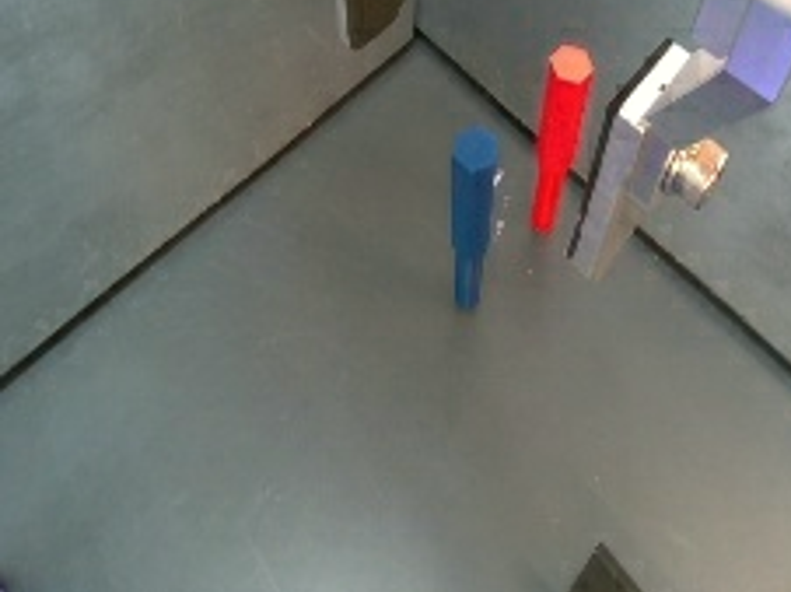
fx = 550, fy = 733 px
Input: How wide does the separate red peg seen at column 561, row 138 measure?
Output: 0.025 meters
Input: Can you tell how far the separate red peg seen at column 561, row 138 is from the camera?
A. 0.148 meters
B. 0.430 meters
C. 0.301 meters
D. 0.211 meters
Output: C.
